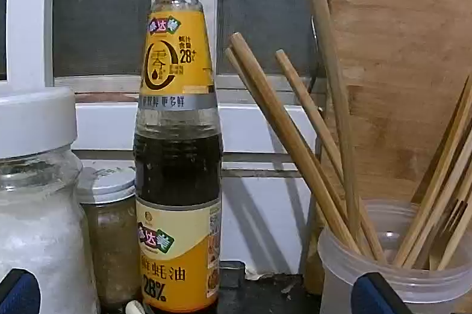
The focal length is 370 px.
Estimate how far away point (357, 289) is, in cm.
10.1
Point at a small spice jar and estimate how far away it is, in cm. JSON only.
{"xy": [105, 189], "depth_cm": 24.5}
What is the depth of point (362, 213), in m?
0.194
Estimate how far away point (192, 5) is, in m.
0.209
